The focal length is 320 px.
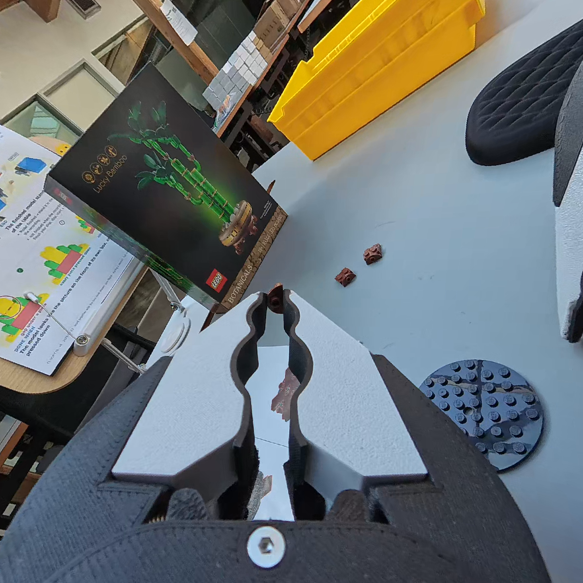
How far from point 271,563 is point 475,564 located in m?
0.033

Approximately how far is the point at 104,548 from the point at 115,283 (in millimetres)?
419

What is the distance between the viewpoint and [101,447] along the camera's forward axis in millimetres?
65

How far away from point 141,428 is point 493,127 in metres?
0.339

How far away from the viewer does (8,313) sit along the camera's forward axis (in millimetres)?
363

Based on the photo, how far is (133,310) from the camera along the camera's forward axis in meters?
4.229

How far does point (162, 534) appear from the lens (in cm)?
4.7

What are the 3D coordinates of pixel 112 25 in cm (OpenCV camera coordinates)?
(-269.1, -389.0, 509.8)

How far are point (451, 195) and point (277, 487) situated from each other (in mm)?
287

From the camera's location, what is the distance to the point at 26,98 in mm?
3906

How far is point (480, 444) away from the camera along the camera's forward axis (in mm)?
161

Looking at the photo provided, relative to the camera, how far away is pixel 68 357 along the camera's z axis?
37.1cm

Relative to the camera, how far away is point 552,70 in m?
0.282

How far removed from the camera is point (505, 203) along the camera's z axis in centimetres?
25.6

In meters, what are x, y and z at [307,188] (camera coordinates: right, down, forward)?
(0.023, -0.165, 0.555)

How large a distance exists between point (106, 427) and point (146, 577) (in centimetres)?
3.7

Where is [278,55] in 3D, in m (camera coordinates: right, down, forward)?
(-0.149, -2.373, 3.571)

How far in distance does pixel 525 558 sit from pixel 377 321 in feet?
0.724
